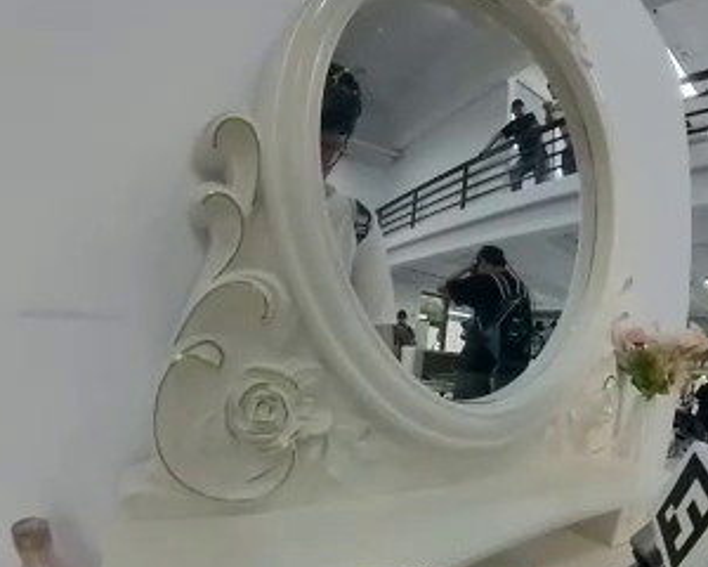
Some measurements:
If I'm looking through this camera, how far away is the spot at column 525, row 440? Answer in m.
0.394
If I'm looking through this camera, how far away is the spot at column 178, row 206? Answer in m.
0.319
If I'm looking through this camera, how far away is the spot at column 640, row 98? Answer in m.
0.646
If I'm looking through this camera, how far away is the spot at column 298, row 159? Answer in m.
0.306
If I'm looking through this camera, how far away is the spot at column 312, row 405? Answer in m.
0.298
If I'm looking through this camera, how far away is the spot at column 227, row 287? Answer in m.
0.279
